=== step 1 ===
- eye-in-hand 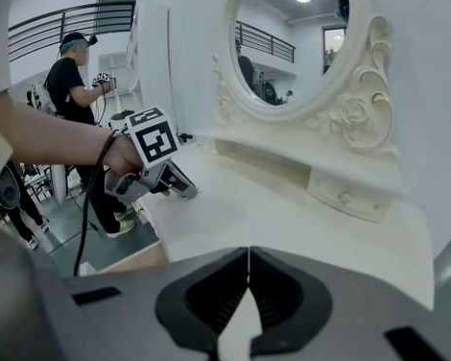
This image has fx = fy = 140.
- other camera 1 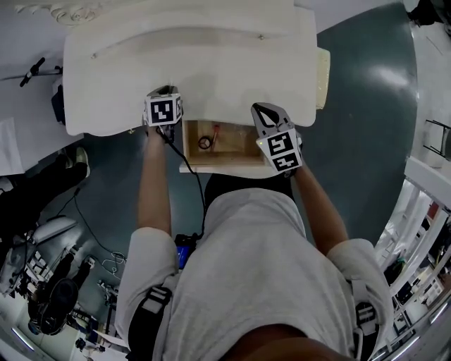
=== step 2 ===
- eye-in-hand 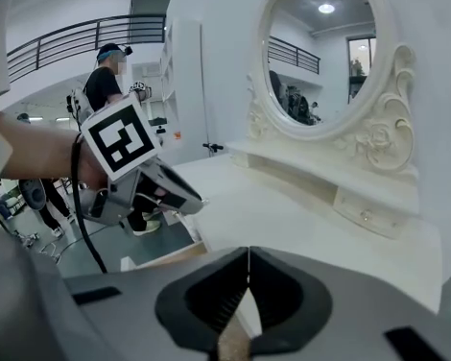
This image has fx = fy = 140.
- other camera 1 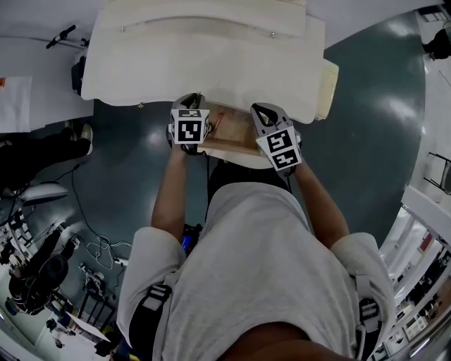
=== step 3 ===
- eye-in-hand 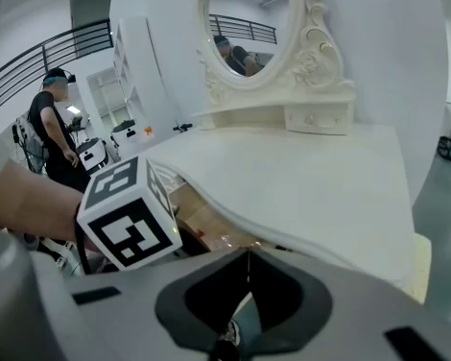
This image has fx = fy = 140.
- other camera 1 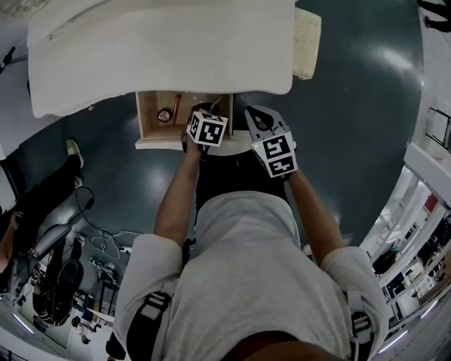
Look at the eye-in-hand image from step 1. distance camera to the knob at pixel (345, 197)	21.3 centimetres
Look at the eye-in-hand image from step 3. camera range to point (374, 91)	22.5 centimetres
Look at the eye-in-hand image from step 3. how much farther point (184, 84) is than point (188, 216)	48.5 centimetres
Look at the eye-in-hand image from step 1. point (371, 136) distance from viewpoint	21.2 centimetres
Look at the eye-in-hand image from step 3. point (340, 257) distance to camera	9.9 centimetres
